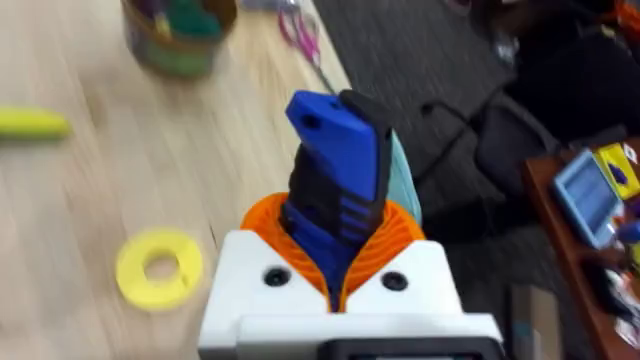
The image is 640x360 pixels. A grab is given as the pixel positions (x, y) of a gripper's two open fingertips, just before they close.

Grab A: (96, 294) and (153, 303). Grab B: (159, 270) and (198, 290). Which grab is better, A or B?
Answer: B

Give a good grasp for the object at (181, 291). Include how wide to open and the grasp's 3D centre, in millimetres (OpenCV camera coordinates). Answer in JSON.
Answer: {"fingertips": [[109, 258], [163, 268]], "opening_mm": 57, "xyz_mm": [-211, 101, 410]}

